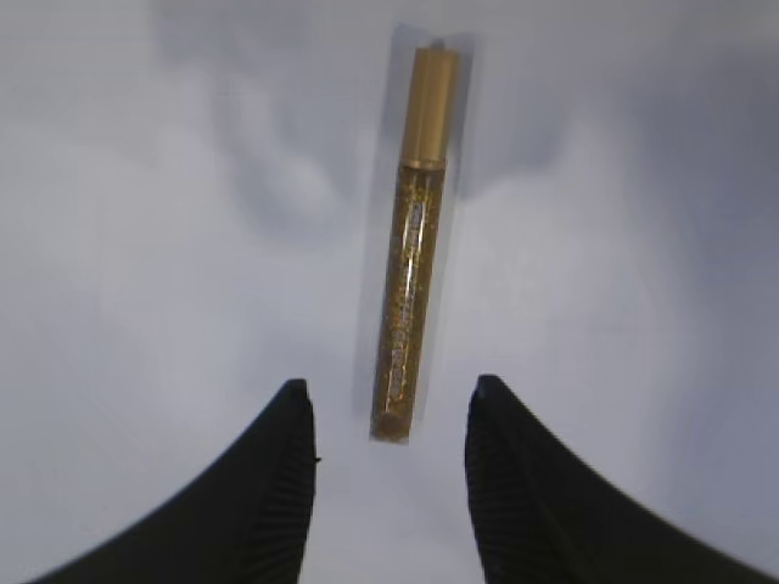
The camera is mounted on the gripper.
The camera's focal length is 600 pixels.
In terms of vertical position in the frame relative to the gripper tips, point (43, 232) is further up.
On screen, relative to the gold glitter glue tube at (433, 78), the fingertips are lower.
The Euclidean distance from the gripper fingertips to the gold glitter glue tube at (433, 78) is 9.0cm.
